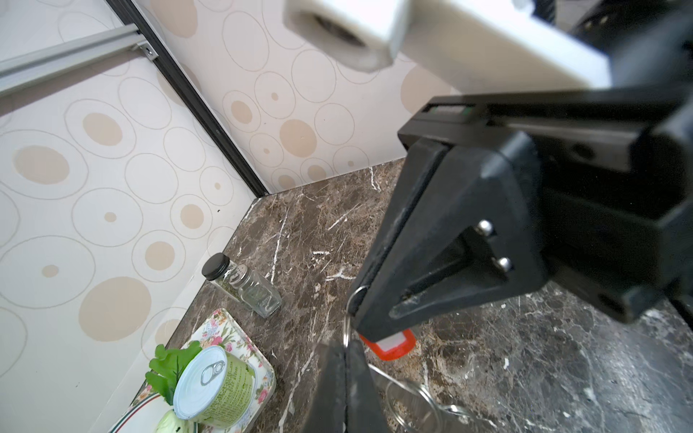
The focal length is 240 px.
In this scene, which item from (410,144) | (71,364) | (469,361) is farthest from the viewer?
(71,364)

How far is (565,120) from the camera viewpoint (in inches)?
2.83

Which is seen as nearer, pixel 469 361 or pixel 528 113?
pixel 528 113

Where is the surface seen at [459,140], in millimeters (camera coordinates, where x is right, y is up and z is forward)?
(43, 26, 90)

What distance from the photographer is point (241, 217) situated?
2.410 ft

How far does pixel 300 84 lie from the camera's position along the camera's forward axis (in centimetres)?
56.3

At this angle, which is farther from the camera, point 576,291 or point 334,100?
point 334,100

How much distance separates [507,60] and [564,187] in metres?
0.040

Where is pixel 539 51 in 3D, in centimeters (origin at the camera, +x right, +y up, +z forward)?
(5.0, 4.0, 6.2)

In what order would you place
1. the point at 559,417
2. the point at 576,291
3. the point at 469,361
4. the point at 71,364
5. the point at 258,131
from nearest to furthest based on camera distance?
the point at 576,291 < the point at 559,417 < the point at 469,361 < the point at 71,364 < the point at 258,131

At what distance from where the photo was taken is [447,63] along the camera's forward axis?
85 mm

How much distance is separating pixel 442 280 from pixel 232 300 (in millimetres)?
461

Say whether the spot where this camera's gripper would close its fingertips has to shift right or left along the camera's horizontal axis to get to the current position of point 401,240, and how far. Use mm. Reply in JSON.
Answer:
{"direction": "right", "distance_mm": 24}

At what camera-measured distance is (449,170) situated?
8.5 centimetres

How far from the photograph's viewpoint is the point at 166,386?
11.98 inches

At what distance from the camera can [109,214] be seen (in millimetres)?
455

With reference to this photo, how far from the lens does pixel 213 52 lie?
0.553 meters

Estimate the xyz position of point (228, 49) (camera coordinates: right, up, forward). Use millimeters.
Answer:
(-259, 350, 543)

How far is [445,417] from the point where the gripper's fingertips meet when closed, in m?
0.214

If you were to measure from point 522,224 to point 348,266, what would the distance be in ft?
1.108

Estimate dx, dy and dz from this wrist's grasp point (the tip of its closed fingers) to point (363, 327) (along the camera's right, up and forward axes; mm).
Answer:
(9, 7, 8)

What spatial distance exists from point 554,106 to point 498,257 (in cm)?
4.9

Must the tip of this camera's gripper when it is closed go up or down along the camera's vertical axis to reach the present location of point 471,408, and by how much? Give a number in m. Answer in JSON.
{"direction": "down", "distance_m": 0.119}

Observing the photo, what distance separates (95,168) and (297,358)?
0.489 meters

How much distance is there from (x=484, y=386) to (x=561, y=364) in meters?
0.070

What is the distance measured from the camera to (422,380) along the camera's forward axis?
0.260 m

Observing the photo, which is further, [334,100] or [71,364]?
[334,100]
